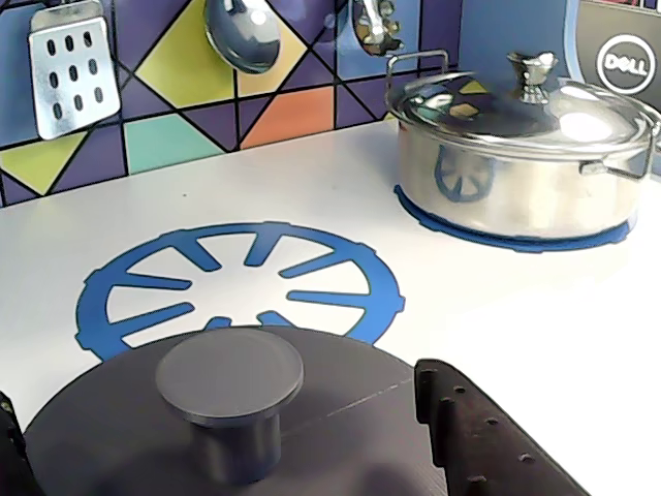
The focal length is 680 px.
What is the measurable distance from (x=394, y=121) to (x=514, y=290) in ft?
0.636

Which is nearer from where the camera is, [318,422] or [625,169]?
[318,422]

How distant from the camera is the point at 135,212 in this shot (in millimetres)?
272

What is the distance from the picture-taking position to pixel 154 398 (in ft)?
0.511

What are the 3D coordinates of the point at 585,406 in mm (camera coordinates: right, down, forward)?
(57, 40, 165)

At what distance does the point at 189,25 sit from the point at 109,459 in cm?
21.7

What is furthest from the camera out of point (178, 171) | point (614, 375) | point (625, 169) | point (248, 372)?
point (178, 171)

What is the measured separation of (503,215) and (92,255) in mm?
147

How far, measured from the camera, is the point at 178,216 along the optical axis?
10.59 inches

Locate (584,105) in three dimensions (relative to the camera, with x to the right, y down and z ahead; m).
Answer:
(0.087, -0.053, 0.252)

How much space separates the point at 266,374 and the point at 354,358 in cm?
4.7

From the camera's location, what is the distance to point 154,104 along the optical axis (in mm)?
302

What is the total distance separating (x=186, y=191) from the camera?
293 millimetres

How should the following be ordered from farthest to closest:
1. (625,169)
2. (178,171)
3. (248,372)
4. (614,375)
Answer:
(178,171) > (625,169) > (614,375) > (248,372)

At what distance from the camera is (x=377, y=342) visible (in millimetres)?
190

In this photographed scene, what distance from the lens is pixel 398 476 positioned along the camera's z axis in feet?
0.443

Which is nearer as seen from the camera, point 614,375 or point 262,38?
point 614,375

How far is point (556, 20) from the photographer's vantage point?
13.67 inches

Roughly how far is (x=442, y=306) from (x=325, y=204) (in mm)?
90

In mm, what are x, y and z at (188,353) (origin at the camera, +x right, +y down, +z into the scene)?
(-33, 22, 134)

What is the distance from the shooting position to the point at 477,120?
0.802ft

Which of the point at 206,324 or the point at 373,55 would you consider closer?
the point at 206,324

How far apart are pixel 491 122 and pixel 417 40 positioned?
0.157m
